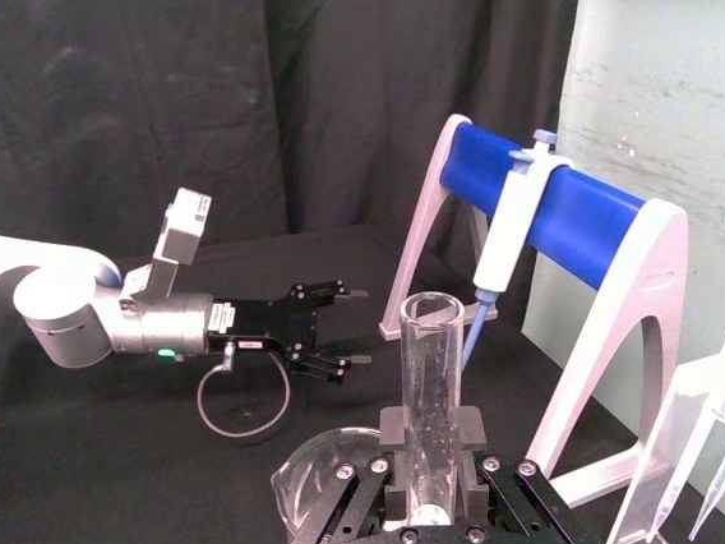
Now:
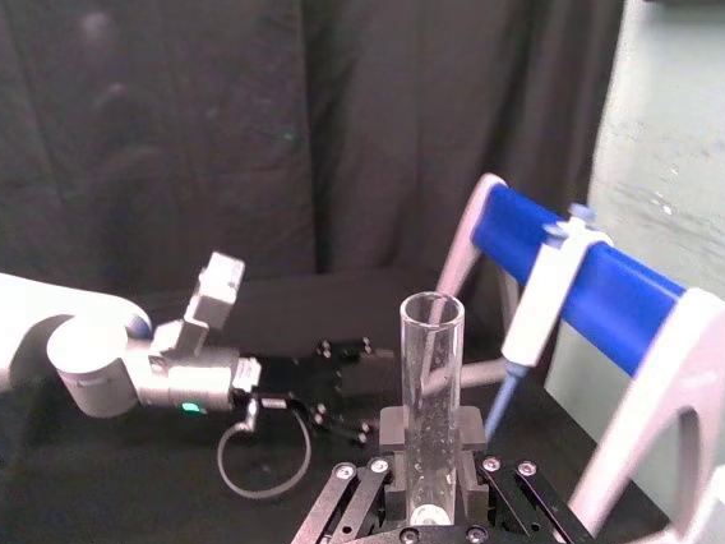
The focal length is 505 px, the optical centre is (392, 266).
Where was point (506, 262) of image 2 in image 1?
[474, 197]
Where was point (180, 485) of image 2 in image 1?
[161, 434]
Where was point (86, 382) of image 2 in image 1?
[56, 330]
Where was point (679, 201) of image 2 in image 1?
[642, 143]
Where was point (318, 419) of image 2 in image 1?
[295, 356]
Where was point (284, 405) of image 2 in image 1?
[260, 345]
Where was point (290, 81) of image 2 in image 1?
[250, 32]
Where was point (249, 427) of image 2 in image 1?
[227, 367]
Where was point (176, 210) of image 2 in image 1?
[140, 171]
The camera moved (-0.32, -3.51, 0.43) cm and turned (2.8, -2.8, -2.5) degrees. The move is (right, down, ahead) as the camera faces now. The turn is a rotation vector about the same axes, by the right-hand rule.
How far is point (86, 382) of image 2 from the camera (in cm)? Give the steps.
Same point in image 1: (56, 330)
Lens distortion: small
With the camera's turn undone = (56, 330) rotated by (-2.8, 2.8, 2.5) degrees = (86, 339)
Disparity in y = 339 - 382 = -43 px
Pixels from centre = 339 - 266 = 73 px
Depth = (focal length · move down - pixels from centre · move ahead) / disparity = (505 · (-3.51) - 73 · 0.43) / (-43) = (-1772.55 - 31.39) / (-43) = -1803.94 / (-43) = 42.0 cm
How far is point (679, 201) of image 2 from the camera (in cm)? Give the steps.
Same point in image 1: (642, 143)
Lens distortion: small
With the camera's turn undone = (642, 143) rotated by (-2.8, 2.8, 2.5) degrees = (675, 178)
Disparity in y = 178 - 201 = -23 px
Pixels from centre = 178 - 266 = -88 px
Depth = (focal length · move down - pixels from centre · move ahead) / disparity = (505 · (-3.51) - (-88) · 0.43) / (-23) = (-1772.55 - (-37.84)) / (-23) = -1734.71 / (-23) = 75.4 cm
